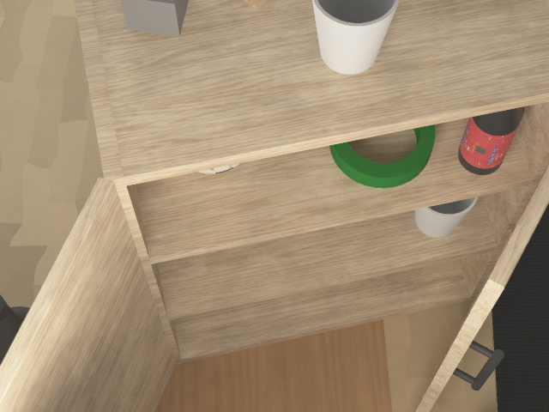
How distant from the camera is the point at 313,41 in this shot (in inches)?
34.36

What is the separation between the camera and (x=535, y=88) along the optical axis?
0.852 meters

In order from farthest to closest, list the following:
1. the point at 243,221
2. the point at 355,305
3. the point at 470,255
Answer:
1. the point at 355,305
2. the point at 470,255
3. the point at 243,221

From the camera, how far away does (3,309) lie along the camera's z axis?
1041mm

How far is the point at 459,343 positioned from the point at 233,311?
469 millimetres

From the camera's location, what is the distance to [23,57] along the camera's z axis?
60.10 inches

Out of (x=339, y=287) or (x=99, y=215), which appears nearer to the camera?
(x=99, y=215)

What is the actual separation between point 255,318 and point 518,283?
118.1cm

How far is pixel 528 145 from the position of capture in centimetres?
100.8

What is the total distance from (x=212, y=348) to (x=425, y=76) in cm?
58.7

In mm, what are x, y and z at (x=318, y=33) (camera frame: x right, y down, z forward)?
(37, -144, 827)

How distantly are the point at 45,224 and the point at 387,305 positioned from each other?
495 mm

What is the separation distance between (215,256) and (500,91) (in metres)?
0.447

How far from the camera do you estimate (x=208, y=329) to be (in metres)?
1.326

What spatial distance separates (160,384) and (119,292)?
357 mm

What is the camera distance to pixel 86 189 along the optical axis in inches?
56.38

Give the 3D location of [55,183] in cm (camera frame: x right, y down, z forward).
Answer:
(-31.7, -3.3, 143.6)

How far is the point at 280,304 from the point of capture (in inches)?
52.75

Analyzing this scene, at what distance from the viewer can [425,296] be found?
1.344 metres

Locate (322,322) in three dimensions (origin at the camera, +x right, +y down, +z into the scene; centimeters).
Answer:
(6.5, 15.6, 132.9)

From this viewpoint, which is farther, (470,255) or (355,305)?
(355,305)

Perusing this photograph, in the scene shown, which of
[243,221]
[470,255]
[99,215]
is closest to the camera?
[99,215]

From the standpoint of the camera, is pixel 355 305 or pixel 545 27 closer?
pixel 545 27
